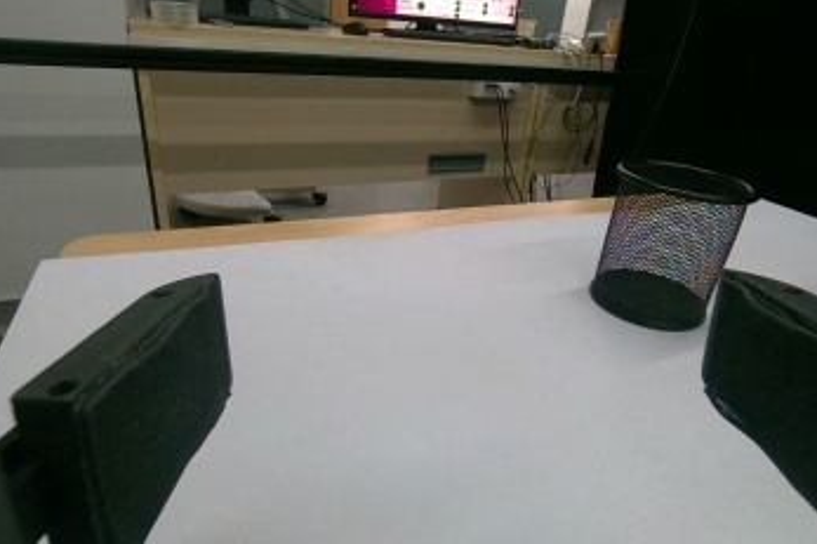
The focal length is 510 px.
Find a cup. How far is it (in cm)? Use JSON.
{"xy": [681, 206], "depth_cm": 31.8}
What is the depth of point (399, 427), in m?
0.25
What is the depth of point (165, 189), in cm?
133.6
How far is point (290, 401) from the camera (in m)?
0.26
